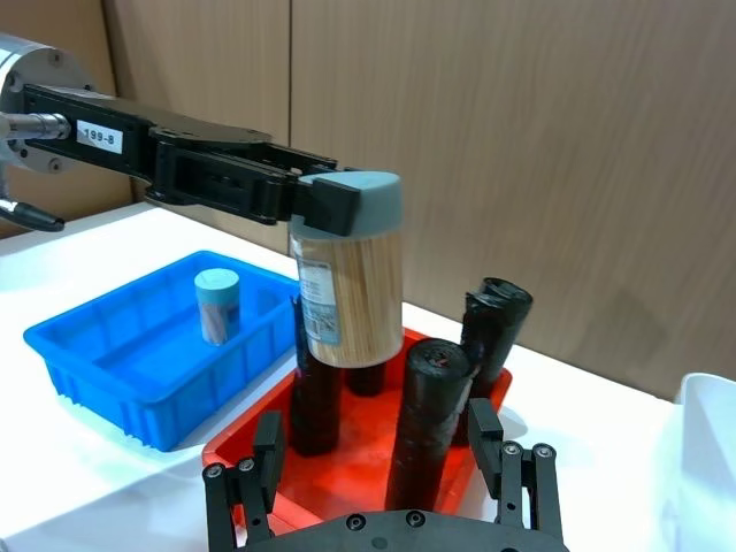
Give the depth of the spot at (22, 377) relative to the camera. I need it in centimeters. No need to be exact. 48 centimeters
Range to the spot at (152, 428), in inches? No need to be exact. 16 inches
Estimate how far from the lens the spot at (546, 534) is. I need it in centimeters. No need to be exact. 11 centimeters
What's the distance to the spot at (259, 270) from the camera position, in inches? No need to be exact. 23 inches
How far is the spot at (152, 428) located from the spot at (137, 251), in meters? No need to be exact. 0.45 meters
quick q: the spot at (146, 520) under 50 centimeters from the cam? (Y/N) Y
